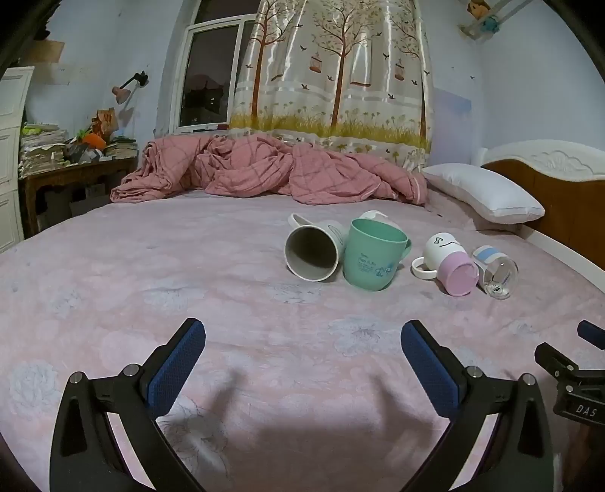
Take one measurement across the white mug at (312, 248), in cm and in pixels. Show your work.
Physical size ≈ 8.7 cm
Opposite edges: (285, 244), (343, 254)
Size in pixels = √((343 − 285)² + (254 − 244)²) = 59 px
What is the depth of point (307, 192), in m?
0.94
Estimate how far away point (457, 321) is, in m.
0.24
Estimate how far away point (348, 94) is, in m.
1.05
